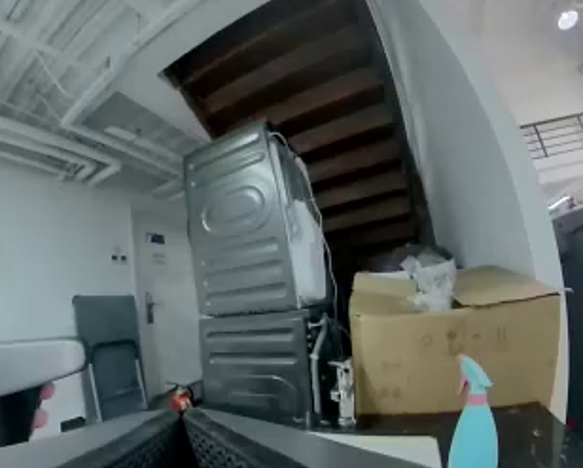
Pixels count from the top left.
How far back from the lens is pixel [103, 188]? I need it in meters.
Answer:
About 2.4 m.
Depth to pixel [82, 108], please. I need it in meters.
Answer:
Pixel [82, 108] sits about 1.5 m away.
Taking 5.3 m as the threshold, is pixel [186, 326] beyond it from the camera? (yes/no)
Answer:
No
